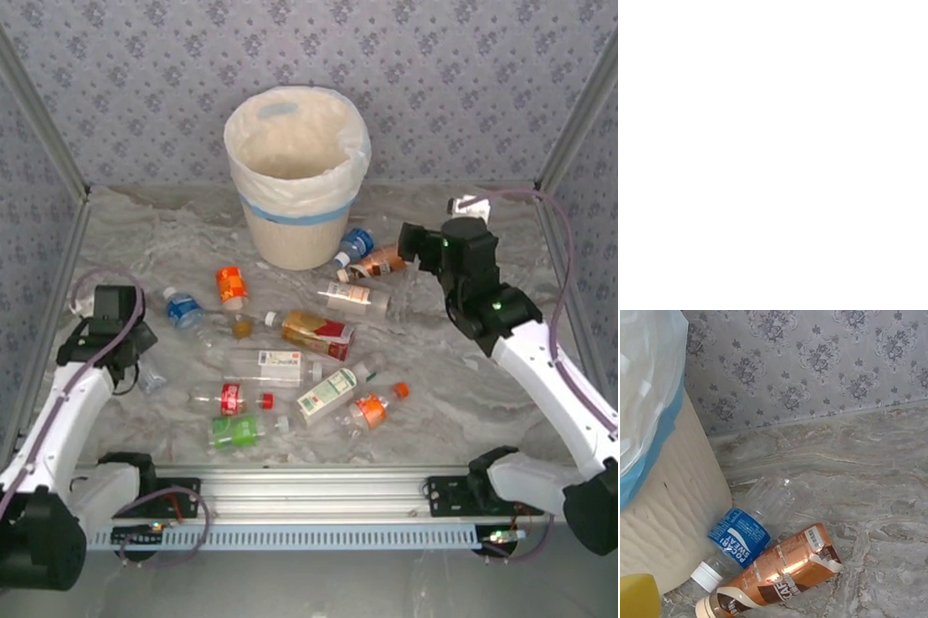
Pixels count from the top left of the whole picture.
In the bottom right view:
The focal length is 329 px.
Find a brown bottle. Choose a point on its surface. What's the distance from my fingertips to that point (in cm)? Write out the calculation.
Where the fingertips would meet: pixel (819, 587), depth ≈ 9.3 cm
Brown bottle: pixel (774, 574), depth ≈ 33.8 cm
Forward = object depth − fingertip depth = 33.8 − 9.3 = 24.5 cm
Right of the fingertips ≈ -4.4 cm
Down from the fingertips ≈ 8.0 cm
Straight-line distance = √(forward² + right² + down²) = √(24.5² + (-4.4)² + 8.0²) = 26.1 cm
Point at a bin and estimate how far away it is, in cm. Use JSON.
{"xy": [622, 522], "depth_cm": 27.1}
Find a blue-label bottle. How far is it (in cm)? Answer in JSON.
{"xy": [737, 536], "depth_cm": 36.4}
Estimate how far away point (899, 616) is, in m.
0.343
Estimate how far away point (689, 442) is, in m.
0.334
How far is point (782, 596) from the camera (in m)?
0.343
